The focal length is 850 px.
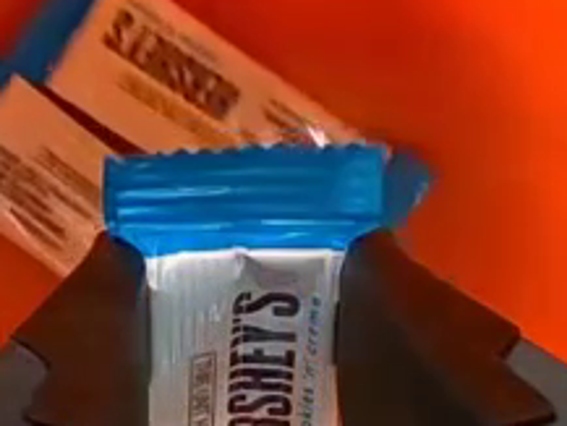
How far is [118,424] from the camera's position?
2.70 inches

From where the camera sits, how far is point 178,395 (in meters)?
0.102

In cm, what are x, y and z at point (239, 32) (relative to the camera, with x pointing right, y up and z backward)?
(-1.0, 3.8, -17.7)

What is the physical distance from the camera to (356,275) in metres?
0.094

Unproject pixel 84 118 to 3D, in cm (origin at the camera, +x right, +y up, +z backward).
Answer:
(-4.2, 2.0, -17.5)

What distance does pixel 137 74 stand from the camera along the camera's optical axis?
0.174 metres

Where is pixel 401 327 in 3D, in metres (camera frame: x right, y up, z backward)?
(0.010, -0.010, -0.081)

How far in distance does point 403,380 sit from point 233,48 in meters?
0.111

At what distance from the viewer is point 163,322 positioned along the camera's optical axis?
0.099 meters

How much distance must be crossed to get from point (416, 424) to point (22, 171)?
11.9 cm

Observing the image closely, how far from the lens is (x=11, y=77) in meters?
0.169

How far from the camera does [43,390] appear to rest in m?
0.066

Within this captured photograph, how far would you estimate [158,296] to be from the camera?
9.9 centimetres

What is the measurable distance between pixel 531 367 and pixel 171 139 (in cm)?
11.6

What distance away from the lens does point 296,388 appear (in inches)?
4.14
